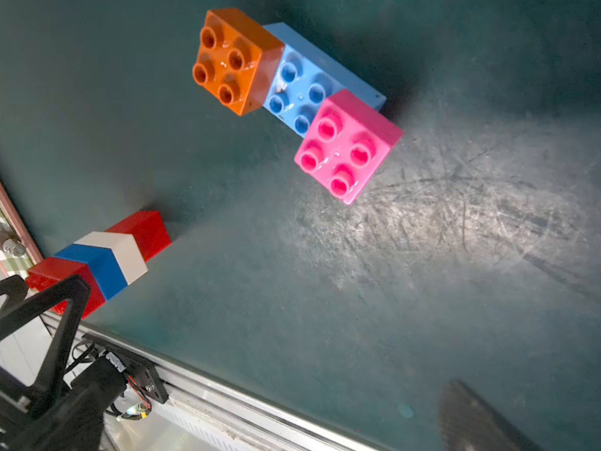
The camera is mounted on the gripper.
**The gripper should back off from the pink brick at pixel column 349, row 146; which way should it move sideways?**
left

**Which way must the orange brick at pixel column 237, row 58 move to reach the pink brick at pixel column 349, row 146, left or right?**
right

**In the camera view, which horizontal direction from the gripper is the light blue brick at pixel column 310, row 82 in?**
right

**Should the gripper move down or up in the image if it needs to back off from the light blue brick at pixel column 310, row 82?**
down

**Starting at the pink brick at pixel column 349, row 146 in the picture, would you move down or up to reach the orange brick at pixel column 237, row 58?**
up

